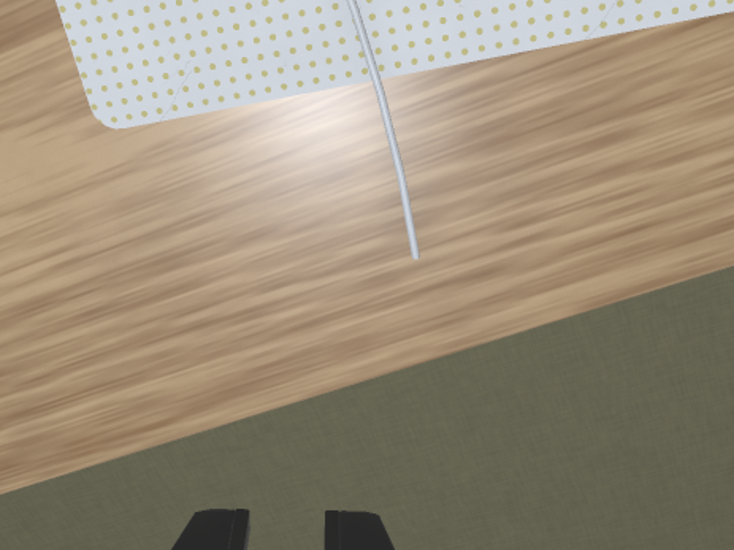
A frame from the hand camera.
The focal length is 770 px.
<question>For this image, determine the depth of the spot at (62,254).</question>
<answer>42.1 cm</answer>
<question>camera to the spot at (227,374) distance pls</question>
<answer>45.3 cm</answer>
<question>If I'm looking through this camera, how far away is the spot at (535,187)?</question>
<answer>40.1 cm</answer>
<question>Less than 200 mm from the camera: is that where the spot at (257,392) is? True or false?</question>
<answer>False</answer>
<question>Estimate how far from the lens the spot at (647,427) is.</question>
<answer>127.1 cm</answer>
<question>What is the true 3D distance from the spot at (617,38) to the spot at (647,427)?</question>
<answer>102.6 cm</answer>
